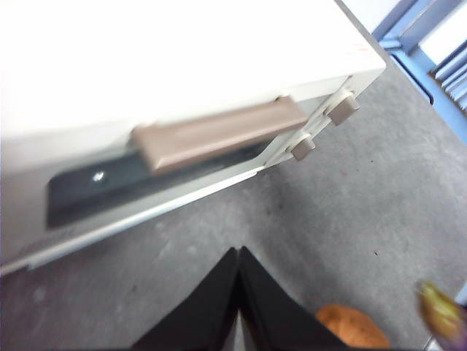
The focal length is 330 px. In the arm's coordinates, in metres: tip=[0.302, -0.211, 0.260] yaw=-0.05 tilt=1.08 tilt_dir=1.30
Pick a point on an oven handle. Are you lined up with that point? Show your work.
Oven handle: at (218, 133)
Going straight down, the gripper lands: below the picture
Offset right in the picture ≈ -0.001 m
Offset up in the picture ≈ 0.097 m
Picture right, in the arm's axes = (cos(yaw), sin(yaw)) = (cos(-0.05), sin(-0.05)) = (0.999, -0.050)
Picture up, in the arm's axes = (-sin(yaw), cos(yaw)) = (0.050, 0.999)
Move = offset right × picture right + offset up × picture up = -0.001 × (0.999, -0.050) + 0.097 × (0.050, 0.999) = (0.004, 0.097) m
Target = tip + move = (0.302, -0.211) + (0.004, 0.097) = (0.306, -0.114) m
Distance to move = √(0.004² + 0.097²) = 0.097 m
Lined up (within 0.02 m)? 0.097 ≥ 0.02, so no
